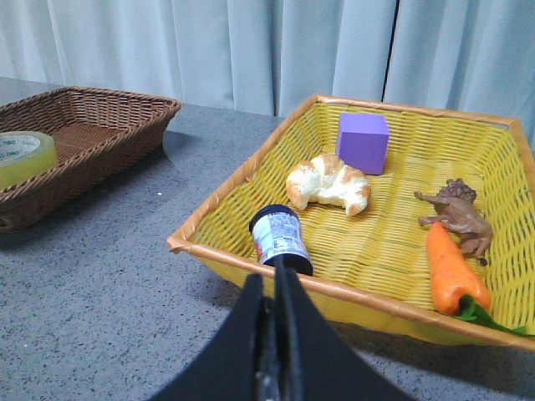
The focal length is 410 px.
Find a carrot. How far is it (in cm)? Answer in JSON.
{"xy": [451, 267], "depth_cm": 33.7}
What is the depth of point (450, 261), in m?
0.35
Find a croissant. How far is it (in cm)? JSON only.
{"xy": [328, 183], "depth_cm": 47.1}
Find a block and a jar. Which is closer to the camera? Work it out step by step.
Block: at (361, 142), depth: about 51.9 cm
Jar: at (280, 238), depth: about 35.1 cm
Comparison: 35.1 < 51.9
Closer to the camera: jar
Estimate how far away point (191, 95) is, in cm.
83.9
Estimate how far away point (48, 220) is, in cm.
46.5
